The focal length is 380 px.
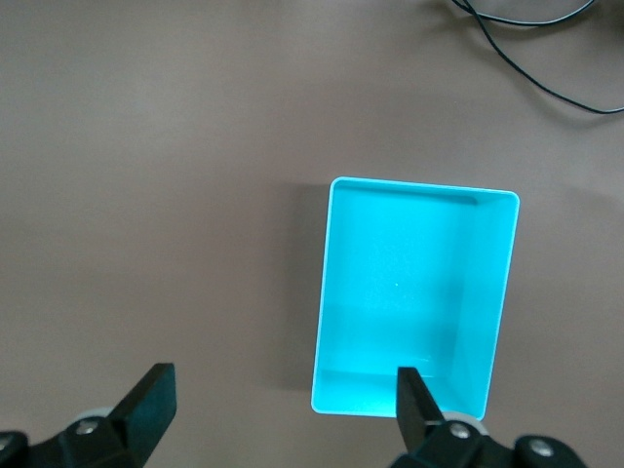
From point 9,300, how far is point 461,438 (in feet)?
2.340

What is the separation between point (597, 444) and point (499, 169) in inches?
19.82

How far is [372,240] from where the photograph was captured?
1.909 feet

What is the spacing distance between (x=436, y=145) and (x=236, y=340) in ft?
1.421

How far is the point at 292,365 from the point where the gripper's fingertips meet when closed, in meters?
0.471

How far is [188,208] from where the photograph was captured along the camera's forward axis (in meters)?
0.571

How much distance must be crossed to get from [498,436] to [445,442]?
2.188 ft

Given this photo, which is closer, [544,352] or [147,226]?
[147,226]

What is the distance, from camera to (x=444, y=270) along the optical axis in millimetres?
590

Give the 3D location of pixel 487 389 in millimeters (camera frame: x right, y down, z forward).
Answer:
(234, 209, 507)

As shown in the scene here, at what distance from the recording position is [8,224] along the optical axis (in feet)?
1.871

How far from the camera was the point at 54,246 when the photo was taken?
0.576 meters

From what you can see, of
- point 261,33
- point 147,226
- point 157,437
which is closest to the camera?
point 157,437

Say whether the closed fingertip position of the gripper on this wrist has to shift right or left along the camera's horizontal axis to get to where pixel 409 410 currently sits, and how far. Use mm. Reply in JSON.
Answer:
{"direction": "right", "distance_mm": 43}

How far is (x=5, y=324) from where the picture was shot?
1.944 ft

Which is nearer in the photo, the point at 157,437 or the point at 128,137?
the point at 157,437

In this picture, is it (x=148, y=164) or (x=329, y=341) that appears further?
(x=329, y=341)

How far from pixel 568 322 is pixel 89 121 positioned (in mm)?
808

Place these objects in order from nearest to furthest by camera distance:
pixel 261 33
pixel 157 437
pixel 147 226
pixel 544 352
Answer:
1. pixel 157 437
2. pixel 261 33
3. pixel 147 226
4. pixel 544 352

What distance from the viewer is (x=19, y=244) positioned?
57.5cm

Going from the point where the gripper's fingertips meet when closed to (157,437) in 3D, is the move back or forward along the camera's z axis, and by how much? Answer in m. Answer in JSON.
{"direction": "back", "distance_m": 0.029}

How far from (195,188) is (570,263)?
0.597 meters

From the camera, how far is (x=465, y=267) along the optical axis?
1.936 ft

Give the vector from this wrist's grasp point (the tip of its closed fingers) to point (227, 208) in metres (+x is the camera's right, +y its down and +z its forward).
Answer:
(-0.120, -0.101, 0.408)

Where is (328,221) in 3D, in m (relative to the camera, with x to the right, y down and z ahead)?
(0.020, -0.020, 0.554)

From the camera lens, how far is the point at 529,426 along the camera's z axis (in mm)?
632

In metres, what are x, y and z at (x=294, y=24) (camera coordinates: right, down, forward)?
(-0.028, -0.301, 0.536)
